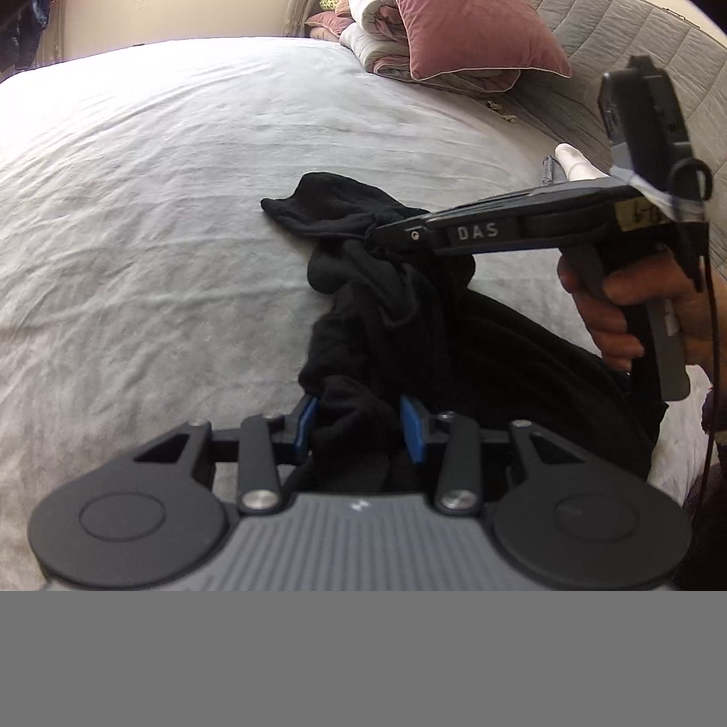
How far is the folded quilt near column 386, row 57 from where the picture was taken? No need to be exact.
about 73 cm
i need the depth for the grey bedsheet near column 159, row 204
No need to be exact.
about 25 cm
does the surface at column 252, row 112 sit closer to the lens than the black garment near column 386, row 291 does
no
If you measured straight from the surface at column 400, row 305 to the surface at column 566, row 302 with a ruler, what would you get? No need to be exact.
about 22 cm
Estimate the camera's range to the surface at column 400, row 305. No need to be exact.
about 18 cm
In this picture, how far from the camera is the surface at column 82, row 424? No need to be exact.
about 13 cm
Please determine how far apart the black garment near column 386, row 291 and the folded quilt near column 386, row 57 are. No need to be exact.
about 90 cm
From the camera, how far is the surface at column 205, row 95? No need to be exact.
about 43 cm
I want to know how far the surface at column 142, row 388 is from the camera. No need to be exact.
about 16 cm
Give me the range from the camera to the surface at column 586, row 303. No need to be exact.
about 16 cm
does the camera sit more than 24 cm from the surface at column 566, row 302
yes
